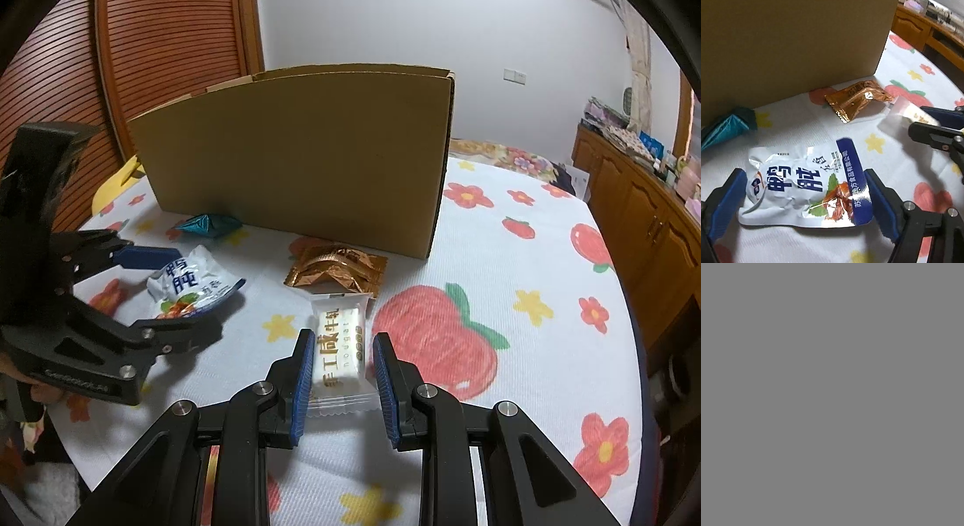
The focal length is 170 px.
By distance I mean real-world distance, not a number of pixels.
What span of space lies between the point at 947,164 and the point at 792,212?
0.16 metres

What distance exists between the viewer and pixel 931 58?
4.027 feet

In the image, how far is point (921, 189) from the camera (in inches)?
5.14

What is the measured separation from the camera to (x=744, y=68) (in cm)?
10.9

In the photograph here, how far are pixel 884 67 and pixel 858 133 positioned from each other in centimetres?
14.0

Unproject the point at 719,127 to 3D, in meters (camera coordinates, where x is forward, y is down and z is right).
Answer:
(0.109, -0.003, -0.086)

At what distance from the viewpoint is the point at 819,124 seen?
0.502 ft

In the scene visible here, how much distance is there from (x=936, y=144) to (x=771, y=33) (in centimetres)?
15.3

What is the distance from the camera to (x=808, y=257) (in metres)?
0.09

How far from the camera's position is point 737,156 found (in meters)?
0.12

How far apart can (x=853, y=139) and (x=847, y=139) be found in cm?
2.3

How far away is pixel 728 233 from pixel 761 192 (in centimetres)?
4.2

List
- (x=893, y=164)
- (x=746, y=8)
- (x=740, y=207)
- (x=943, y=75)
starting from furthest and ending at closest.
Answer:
1. (x=943, y=75)
2. (x=893, y=164)
3. (x=740, y=207)
4. (x=746, y=8)

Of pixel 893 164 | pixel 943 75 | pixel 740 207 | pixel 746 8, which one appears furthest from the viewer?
pixel 943 75

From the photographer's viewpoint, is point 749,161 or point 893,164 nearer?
point 749,161

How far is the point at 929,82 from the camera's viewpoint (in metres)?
0.24

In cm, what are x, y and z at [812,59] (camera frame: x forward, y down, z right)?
(14.1, -6.4, -1.7)

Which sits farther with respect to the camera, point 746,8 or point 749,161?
point 749,161

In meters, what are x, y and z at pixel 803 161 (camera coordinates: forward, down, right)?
(0.115, 0.021, -0.020)

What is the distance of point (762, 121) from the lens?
14.3 cm

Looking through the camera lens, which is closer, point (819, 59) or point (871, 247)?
point (871, 247)

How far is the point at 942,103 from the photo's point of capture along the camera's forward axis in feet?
0.71

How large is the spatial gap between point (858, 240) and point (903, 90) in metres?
0.19
